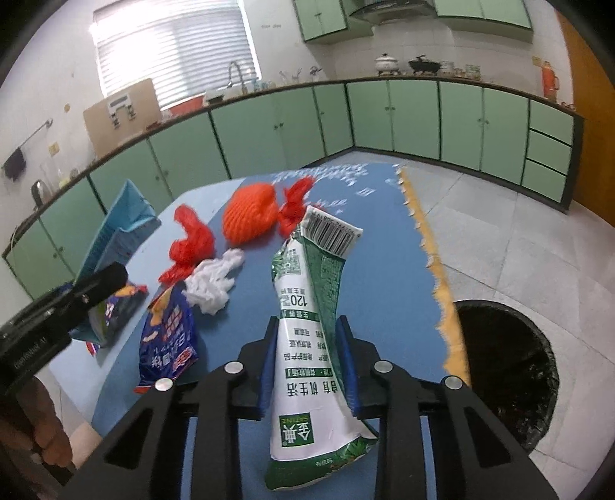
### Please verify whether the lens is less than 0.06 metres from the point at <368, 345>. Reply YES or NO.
NO.

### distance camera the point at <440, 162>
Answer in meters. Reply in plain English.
It's about 1.620 metres away.

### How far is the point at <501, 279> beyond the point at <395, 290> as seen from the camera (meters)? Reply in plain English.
0.529 metres, approximately.

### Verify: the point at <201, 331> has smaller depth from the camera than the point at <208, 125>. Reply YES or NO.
YES.

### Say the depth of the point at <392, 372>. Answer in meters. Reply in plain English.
Close to 0.072 metres.

